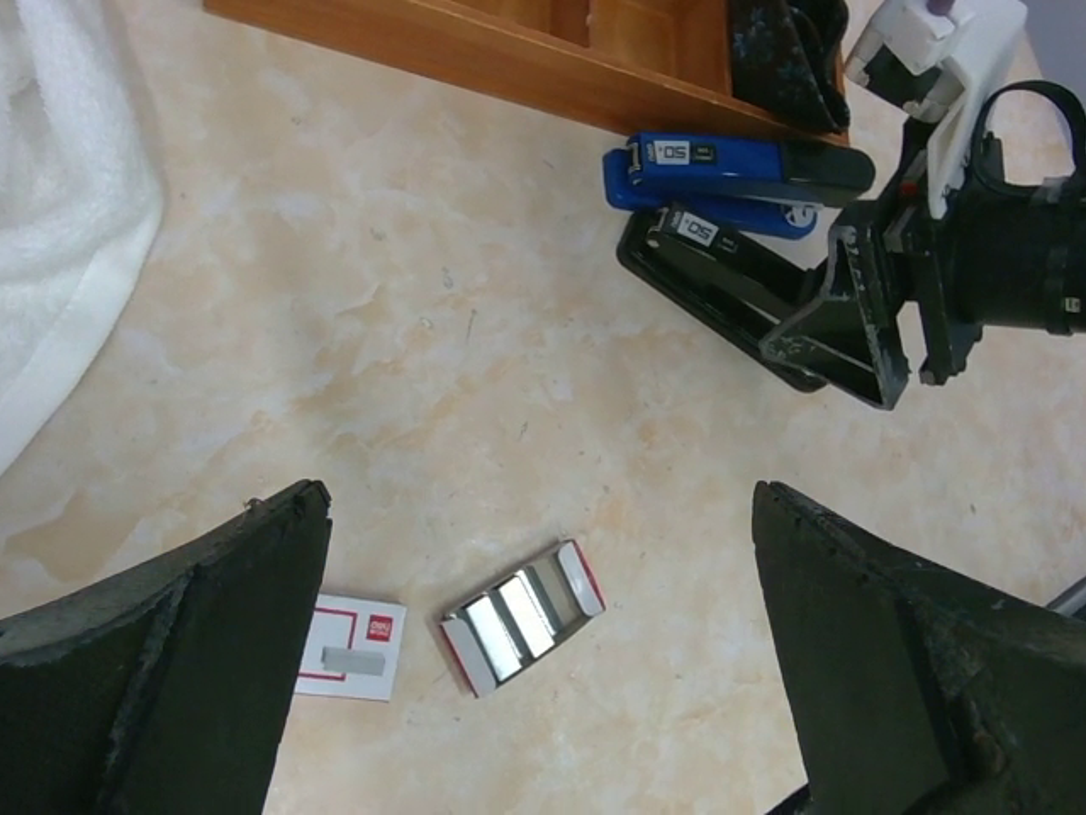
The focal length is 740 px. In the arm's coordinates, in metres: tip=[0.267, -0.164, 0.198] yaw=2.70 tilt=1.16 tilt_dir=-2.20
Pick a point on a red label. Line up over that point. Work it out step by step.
Red label: at (379, 629)
Spot straight below the gripper: (364, 551)
Error right in the picture ~ 0.006 m
Error up in the picture ~ -0.032 m
Picture right, in the arm's axes = (cos(yaw), sin(yaw)) = (cos(2.70), sin(2.70)) = (-0.904, 0.427)
Picture up, in the arm's axes = (-sin(yaw), cos(yaw)) = (-0.427, -0.904)
Move = error right * picture right + error up * picture up = 0.006 * (-0.904, 0.427) + (-0.032) * (-0.427, -0.904) = (0.008, 0.031) m
Goal = tip + move = (0.267, -0.164) + (0.008, 0.031) = (0.275, -0.133) m
Length of the move = sqrt(0.008**2 + 0.031**2) = 0.032 m
Lined up already (within 0.02 m)? 0.032 >= 0.02, so no
